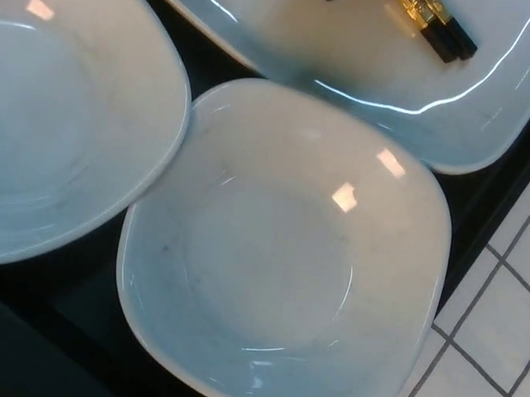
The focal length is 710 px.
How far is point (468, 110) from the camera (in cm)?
32.0
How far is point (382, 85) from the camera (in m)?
0.314
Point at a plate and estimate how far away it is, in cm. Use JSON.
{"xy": [340, 48], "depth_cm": 31.3}
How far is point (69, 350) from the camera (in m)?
0.255
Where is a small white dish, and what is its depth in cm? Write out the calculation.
Location: (285, 243)
Edges: (210, 396), (364, 124)
Apparent size = sqrt((364 - 210)^2 + (396 - 124)^2) = 313 px
Physical size: about 12.7 cm
Distance from the camera = focal length * physical size / apparent size = 710 * 12.7 / 313 = 28.8 cm
